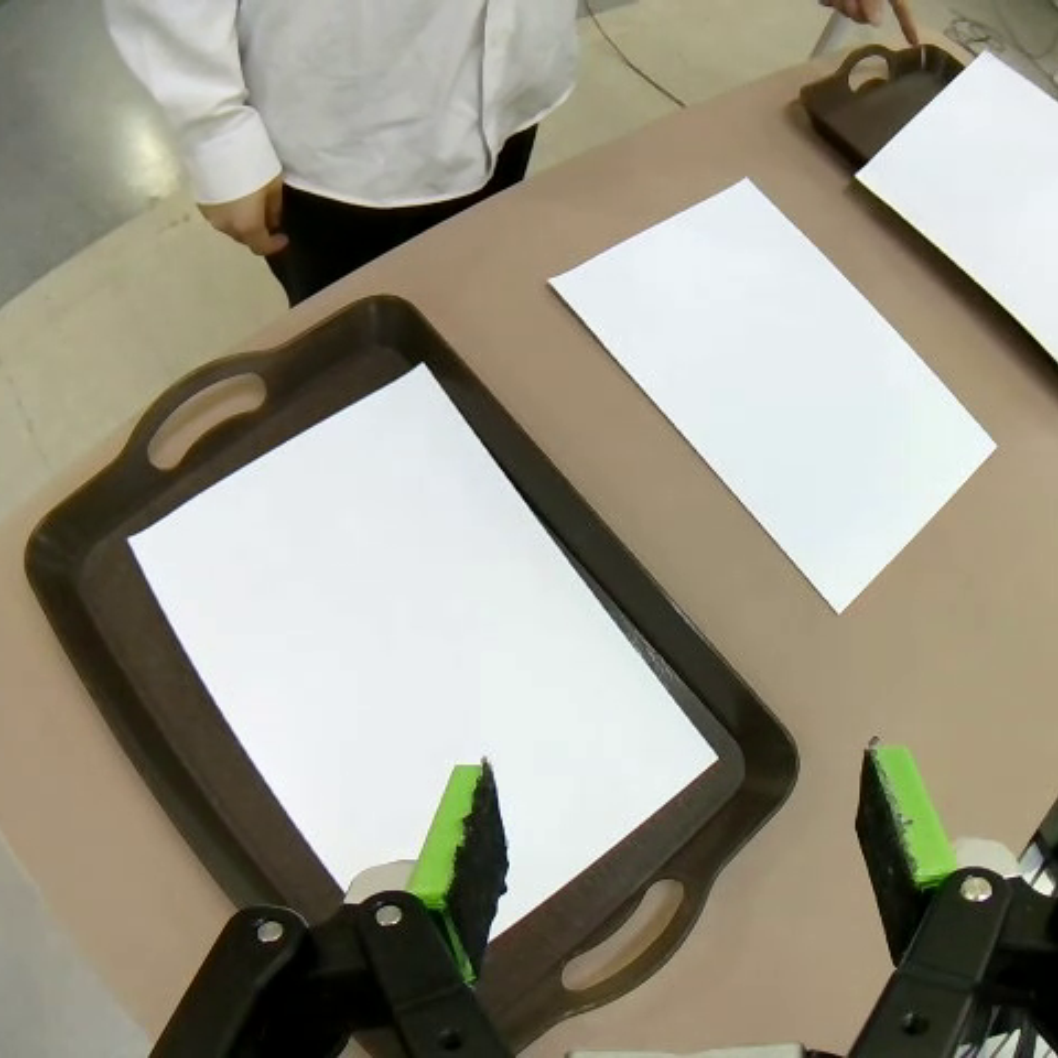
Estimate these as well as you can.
How long would the white paper located at (794, 386) be if I held it up to a ruler?
A. 29.4 centimetres
B. 51.1 centimetres
=> A.
What distance is the handle cutout located at (239, 395) from the camera at?
A. 76.8 centimetres
B. 43.9 centimetres
=> B.
What distance is the white paper located at (794, 386) from the camera at?
A. 54.9 centimetres
B. 26.7 centimetres
=> A.
